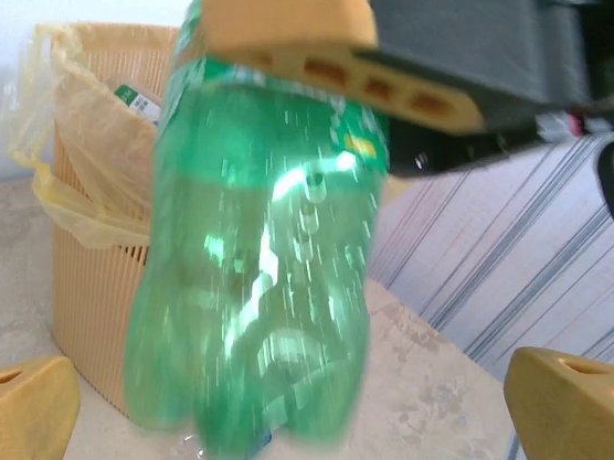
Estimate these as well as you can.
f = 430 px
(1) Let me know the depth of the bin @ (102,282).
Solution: 0.324 m
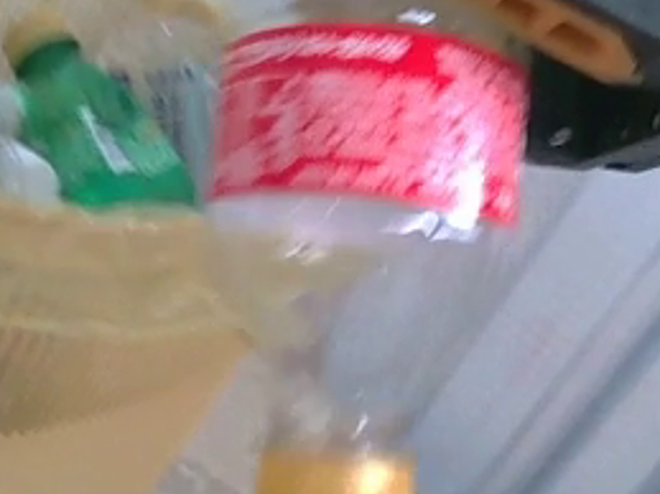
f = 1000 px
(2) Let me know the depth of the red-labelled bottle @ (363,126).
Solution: 0.174 m
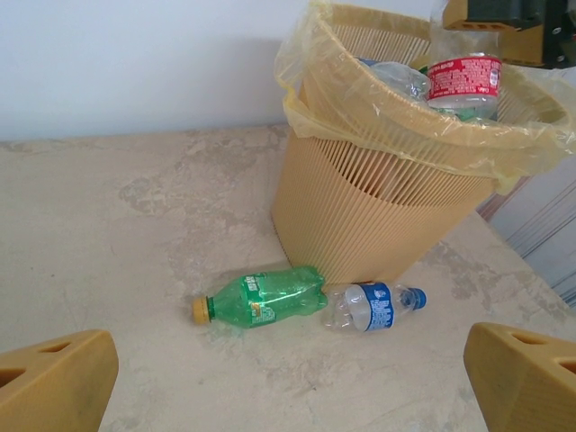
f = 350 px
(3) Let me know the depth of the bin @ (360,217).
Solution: 0.369 m
